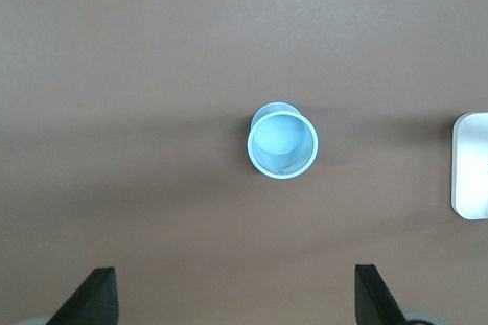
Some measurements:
Right now, the blue cup is 0.427 metres from the gripper tips.
